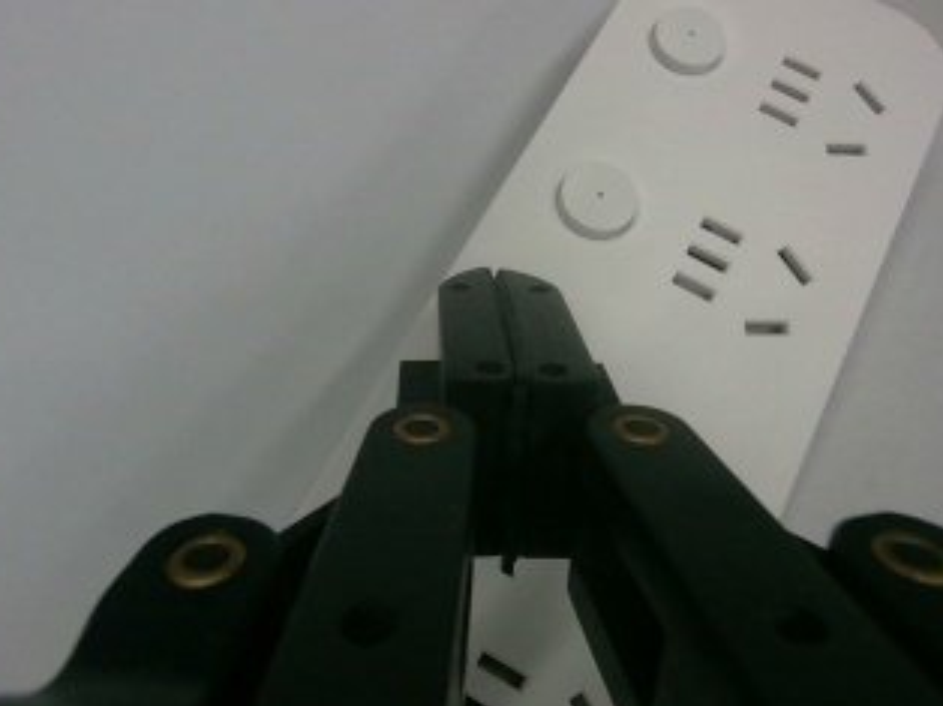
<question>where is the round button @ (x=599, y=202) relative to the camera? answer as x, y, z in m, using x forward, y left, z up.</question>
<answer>(0.121, -0.027, 0.029)</answer>
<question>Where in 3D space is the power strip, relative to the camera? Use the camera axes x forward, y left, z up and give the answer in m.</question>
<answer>(0.123, -0.047, 0.030)</answer>
